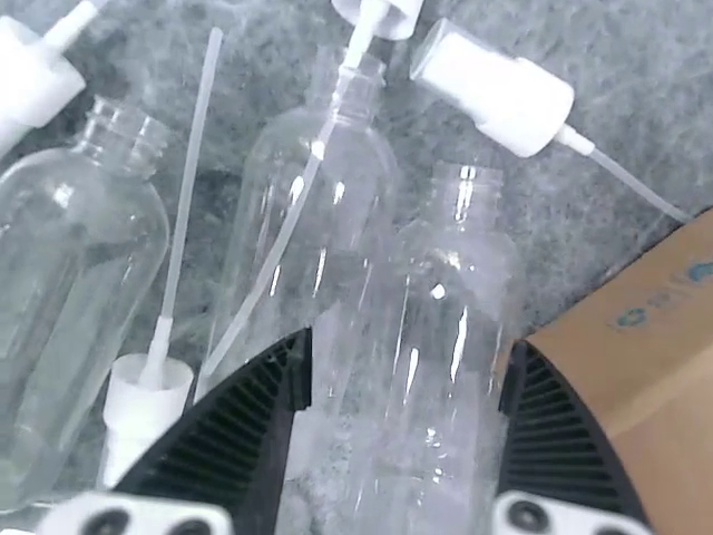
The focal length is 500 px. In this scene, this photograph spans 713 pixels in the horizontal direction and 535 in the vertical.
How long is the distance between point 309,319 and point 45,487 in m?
0.10

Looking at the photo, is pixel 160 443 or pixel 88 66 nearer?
pixel 160 443

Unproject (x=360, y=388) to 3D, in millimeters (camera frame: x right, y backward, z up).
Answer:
(-2, -173, -41)

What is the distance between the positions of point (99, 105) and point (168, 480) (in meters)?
0.11

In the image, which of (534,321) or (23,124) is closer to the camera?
(23,124)

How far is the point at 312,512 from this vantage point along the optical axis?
0.18 meters

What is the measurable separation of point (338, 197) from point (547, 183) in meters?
0.07

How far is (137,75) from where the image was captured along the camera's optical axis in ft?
0.49

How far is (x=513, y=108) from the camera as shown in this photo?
0.471ft

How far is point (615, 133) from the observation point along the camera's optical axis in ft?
0.54

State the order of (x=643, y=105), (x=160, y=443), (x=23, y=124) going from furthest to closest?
(x=643, y=105)
(x=23, y=124)
(x=160, y=443)

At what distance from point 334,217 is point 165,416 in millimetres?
78

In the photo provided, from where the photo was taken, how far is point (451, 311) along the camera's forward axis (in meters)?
0.17

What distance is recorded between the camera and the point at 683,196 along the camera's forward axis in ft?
0.55

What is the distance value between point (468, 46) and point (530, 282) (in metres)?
0.08

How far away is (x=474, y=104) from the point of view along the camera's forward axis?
14.6 centimetres

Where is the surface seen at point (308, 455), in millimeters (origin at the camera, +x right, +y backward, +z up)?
(-21, -176, -65)

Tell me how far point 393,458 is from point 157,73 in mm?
146

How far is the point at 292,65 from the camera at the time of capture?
0.15 meters

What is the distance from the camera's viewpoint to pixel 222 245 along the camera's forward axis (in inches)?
6.25

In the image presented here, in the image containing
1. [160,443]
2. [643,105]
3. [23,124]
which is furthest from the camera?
[643,105]

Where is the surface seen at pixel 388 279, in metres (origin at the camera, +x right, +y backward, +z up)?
(0.007, -0.165, -0.003)

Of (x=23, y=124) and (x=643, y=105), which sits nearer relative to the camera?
(x=23, y=124)
